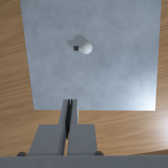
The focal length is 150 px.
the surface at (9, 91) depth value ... 446 mm.
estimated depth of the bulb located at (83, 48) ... 359 mm.
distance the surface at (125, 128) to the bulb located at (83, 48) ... 253 mm.
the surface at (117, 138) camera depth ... 435 mm.
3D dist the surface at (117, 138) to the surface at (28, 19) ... 414 mm.
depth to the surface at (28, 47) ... 408 mm.
